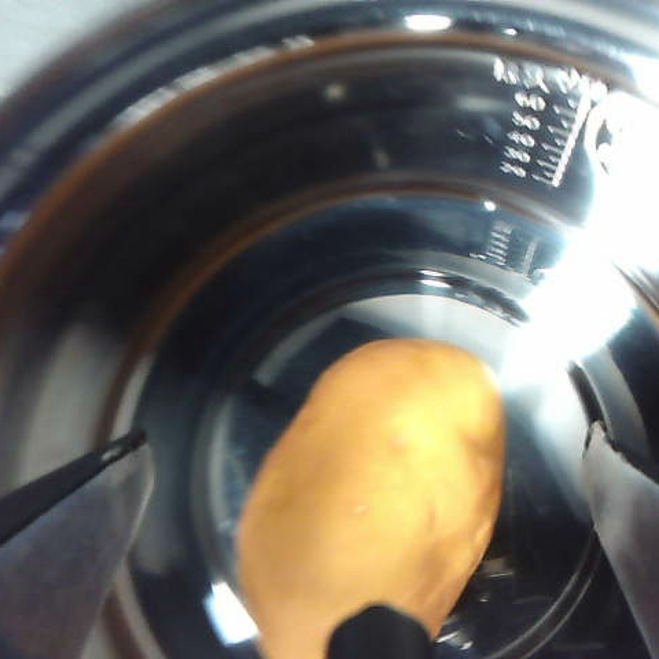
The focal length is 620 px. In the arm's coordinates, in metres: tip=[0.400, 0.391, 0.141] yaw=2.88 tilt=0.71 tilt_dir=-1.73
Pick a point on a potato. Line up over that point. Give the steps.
Potato: at (379, 494)
Spot straight below the gripper: (371, 452)
Gap right in the picture ≈ 0.001 m
Gap up in the picture ≈ -0.009 m
Picture right, in the arm's axes = (cos(yaw), sin(yaw)) = (cos(2.88), sin(2.88)) = (-0.966, 0.259)
Picture up, in the arm's axes = (-sin(yaw), cos(yaw)) = (-0.259, -0.966)
Move = gap right · picture right + gap up · picture up = 0.001 · (-0.966, 0.259) + (-0.009) · (-0.259, -0.966) = (0.001, 0.009) m
New position = tip + move = (0.400, 0.391) + (0.001, 0.009) = (0.401, 0.400) m
Length of the move = √(0.001² + 0.009²) = 0.009 m
Lined up already (within 0.02 m)? 0.009 < 0.02, so yes
